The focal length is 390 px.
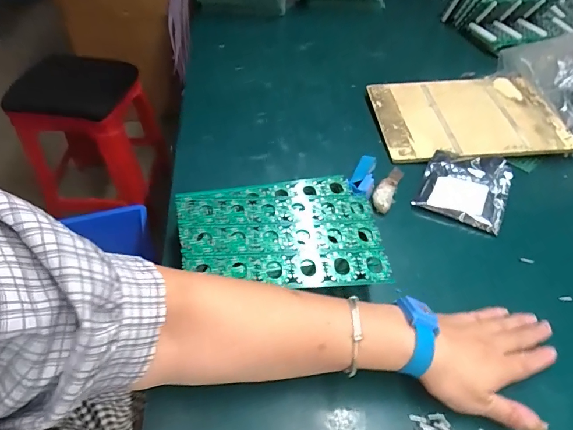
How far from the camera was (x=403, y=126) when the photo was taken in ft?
2.109

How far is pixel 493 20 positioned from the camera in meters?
0.973

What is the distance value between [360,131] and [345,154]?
0.225 ft

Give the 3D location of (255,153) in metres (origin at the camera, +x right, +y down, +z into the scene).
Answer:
(-0.048, -0.095, 0.597)

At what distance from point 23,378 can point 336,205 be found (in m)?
0.333

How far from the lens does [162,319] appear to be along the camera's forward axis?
0.271m

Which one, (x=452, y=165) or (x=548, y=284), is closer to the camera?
(x=548, y=284)

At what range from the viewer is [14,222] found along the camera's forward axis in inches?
7.74

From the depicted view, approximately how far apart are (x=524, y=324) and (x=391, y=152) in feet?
1.010

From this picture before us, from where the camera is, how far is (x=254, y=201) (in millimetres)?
444

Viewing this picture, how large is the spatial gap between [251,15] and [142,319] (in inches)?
38.49

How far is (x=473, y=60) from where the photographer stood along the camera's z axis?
3.423ft

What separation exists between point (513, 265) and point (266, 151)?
0.372 metres

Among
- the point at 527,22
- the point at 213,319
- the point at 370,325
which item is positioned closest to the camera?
the point at 213,319

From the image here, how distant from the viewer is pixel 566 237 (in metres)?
0.505

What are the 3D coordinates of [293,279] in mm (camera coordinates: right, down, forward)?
(7, 63, 378)

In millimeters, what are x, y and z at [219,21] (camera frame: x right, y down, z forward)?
(-176, -508, 1014)

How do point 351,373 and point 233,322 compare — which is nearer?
point 233,322

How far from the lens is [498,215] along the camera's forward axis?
0.516 meters

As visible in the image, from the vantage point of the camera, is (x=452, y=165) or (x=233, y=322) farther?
(x=452, y=165)

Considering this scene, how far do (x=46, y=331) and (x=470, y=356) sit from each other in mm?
320

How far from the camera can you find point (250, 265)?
0.385 meters

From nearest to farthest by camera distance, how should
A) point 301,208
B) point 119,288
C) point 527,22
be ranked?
point 119,288 → point 301,208 → point 527,22
